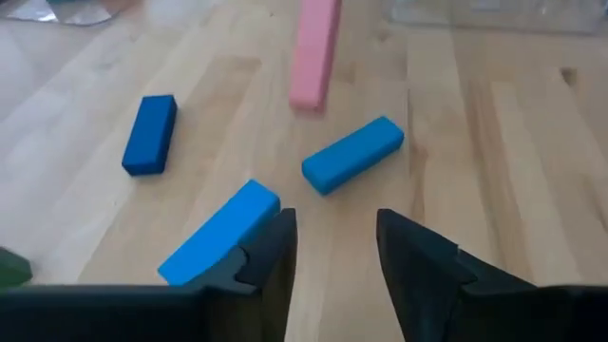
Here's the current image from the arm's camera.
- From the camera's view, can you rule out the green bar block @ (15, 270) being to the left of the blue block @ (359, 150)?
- no
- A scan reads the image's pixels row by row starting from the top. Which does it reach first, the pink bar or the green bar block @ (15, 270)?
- the pink bar
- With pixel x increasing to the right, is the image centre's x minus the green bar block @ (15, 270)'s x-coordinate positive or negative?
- positive
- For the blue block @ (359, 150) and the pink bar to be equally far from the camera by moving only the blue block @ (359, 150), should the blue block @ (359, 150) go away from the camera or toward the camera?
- toward the camera
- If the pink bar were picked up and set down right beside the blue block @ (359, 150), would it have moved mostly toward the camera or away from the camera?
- away from the camera
